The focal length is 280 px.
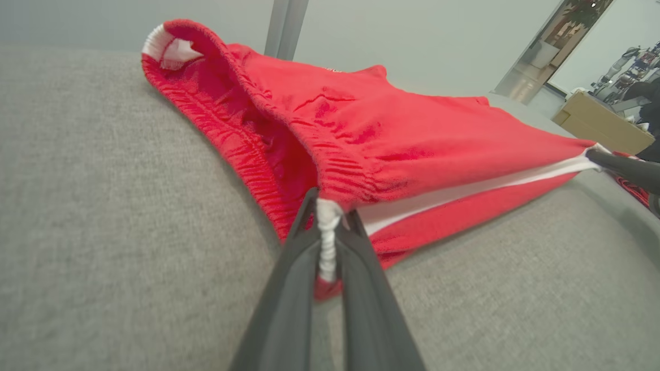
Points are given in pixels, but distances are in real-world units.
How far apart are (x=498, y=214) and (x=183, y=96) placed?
214 mm

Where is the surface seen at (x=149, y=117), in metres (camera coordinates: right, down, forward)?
(-0.099, -0.037, 0.144)

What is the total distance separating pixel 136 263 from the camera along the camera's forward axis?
9.2 centimetres

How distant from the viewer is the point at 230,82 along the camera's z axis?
166mm

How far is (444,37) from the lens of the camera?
29.42 inches

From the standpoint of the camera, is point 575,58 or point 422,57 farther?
point 575,58

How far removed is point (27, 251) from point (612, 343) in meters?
0.269

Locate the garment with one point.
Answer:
[352,138]

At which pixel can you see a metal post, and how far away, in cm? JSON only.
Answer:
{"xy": [288, 14], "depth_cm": 51.3}

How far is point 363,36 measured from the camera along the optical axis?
628 mm

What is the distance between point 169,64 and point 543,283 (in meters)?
0.262

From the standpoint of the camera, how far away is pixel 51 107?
127 millimetres

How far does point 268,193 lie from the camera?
12.7cm

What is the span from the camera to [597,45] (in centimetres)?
303.7

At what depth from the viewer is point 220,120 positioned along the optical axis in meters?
0.153

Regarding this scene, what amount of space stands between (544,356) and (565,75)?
4493 millimetres

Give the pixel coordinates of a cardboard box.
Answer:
(596, 124)

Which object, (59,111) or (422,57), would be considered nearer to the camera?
(59,111)

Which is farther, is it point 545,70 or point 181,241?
point 545,70

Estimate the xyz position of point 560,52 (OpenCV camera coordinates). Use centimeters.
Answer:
(294.0, -168.8, 341.2)
